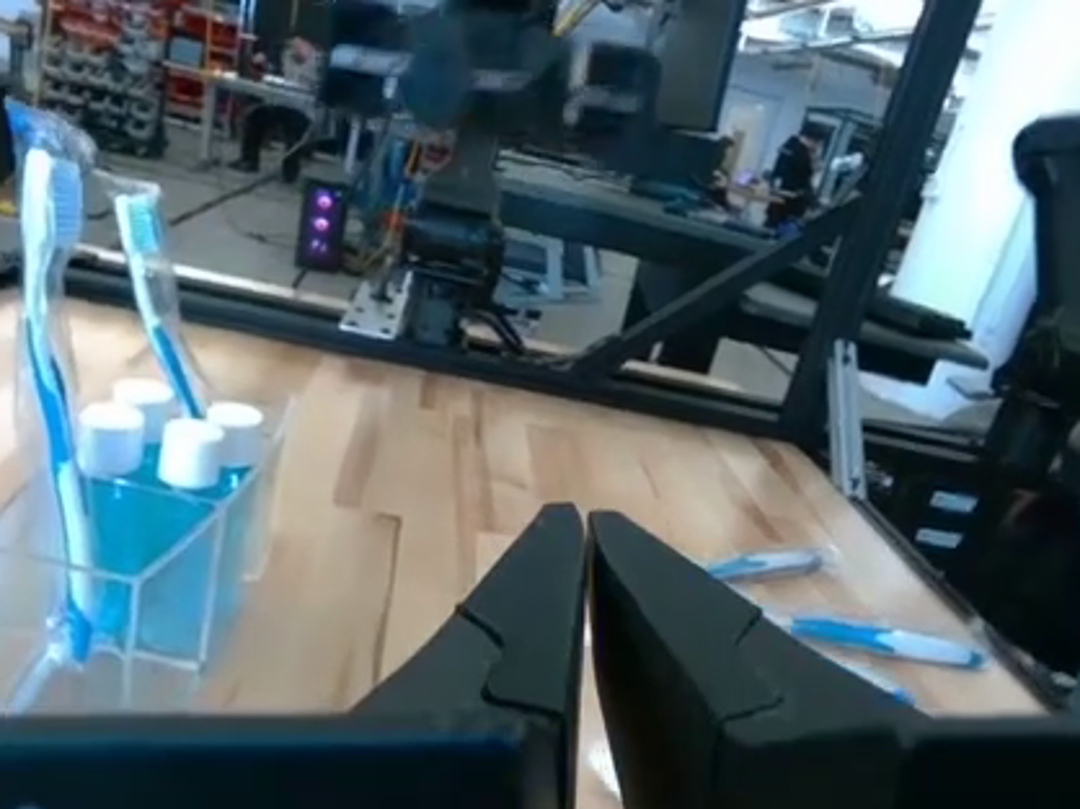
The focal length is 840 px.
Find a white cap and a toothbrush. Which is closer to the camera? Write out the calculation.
White cap: pixel (107, 422), depth: about 31.3 cm
Toothbrush: pixel (50, 205), depth: about 26.0 cm
Depths: 26.0 < 31.3
Closer: toothbrush
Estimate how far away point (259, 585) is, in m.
0.424
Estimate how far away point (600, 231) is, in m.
1.120
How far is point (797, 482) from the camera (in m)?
0.720
